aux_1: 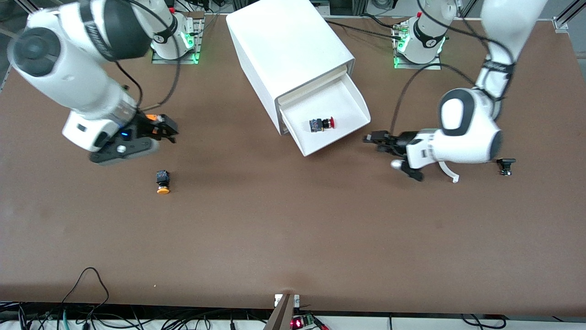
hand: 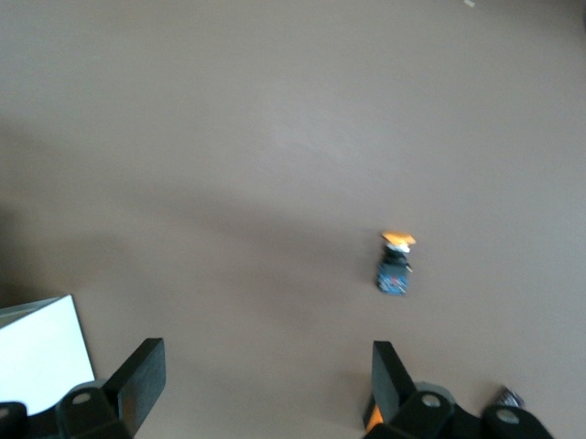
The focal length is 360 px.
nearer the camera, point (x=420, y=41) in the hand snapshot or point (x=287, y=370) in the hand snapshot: point (x=420, y=41) in the hand snapshot
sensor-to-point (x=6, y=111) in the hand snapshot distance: 0.470 metres
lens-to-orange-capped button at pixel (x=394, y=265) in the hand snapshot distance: 0.464 metres
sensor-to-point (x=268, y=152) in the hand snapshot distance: 0.471 metres
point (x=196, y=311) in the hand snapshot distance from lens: 0.505 metres
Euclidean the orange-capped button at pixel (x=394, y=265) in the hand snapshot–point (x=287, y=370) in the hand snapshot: 0.220 metres
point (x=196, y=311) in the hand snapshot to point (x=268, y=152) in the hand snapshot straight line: 0.247 metres
